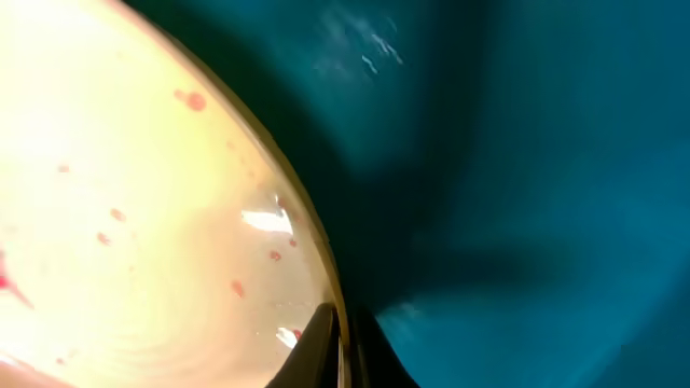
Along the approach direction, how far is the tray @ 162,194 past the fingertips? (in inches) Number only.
0.2
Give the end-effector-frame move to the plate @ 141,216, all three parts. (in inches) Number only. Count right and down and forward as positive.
-2.0, -1.1, 0.3
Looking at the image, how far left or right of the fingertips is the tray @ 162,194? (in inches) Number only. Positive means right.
-1.7
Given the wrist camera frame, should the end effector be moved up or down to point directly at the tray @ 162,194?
up
